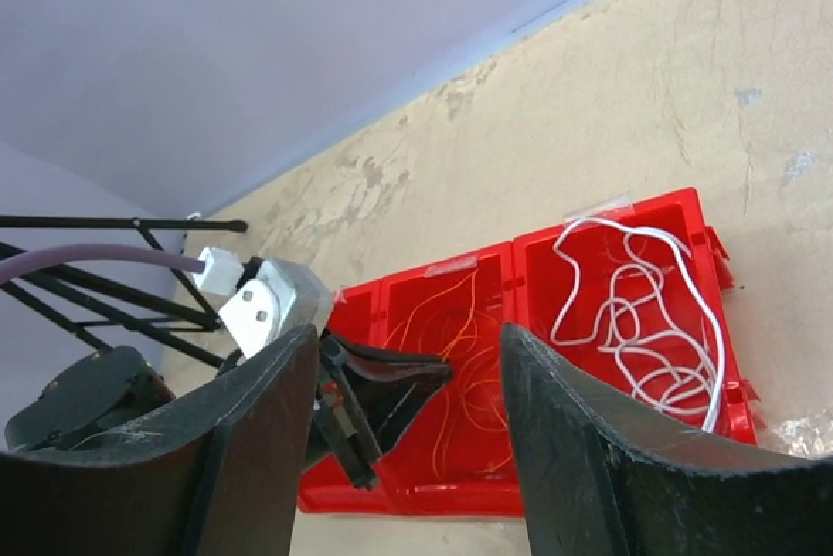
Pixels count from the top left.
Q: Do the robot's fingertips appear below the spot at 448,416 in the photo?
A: no
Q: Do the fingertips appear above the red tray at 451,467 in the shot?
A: yes
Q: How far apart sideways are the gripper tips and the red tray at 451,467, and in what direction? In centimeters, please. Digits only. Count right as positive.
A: 3.3
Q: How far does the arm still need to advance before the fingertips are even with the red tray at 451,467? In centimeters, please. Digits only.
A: 8.1
